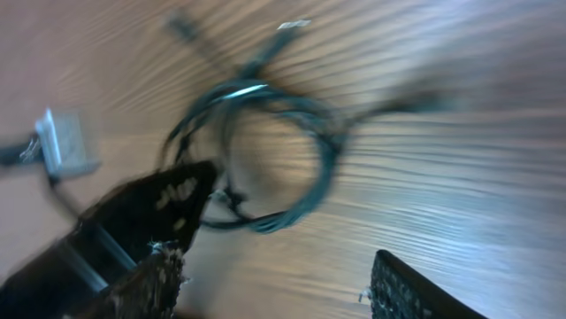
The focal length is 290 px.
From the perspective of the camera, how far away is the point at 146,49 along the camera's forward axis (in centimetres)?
32.3

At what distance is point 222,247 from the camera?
0.38 meters

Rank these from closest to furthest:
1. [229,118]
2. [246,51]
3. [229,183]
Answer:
[246,51], [229,118], [229,183]

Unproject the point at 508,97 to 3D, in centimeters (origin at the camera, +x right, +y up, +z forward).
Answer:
(12.5, 3.3, 15.5)

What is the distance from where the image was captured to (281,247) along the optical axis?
0.31m

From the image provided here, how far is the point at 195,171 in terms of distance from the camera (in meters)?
0.24

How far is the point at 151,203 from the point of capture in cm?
20.5

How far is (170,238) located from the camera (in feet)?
0.69

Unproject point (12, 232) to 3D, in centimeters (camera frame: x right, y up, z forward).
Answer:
(-69.8, -19.4, 74.2)

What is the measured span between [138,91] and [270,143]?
0.21 meters

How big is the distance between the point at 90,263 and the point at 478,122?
251 mm

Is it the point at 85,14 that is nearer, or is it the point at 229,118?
the point at 229,118

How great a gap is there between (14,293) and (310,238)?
21.6 cm

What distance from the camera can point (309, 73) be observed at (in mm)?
219

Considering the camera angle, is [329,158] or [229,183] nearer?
[329,158]

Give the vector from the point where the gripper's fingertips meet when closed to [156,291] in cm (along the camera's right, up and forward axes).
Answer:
(-3.2, 0.1, -2.2)

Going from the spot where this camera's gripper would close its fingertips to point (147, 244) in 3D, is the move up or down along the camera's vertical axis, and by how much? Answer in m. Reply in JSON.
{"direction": "down", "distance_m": 0.025}

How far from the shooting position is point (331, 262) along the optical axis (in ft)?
0.91

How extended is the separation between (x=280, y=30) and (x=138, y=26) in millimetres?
192

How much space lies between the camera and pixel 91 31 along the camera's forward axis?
14.84 inches

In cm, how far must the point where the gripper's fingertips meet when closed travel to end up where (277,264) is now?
24.8

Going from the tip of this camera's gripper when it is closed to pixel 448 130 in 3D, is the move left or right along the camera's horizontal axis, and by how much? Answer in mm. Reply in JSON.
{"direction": "right", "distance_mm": 105}

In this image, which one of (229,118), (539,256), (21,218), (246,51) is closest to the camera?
(539,256)

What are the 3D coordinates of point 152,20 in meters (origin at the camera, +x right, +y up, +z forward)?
(-0.135, 0.144, 0.300)

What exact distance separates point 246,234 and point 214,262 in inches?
4.18

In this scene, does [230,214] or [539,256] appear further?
[230,214]

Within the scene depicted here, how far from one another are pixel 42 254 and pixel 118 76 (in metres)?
0.27
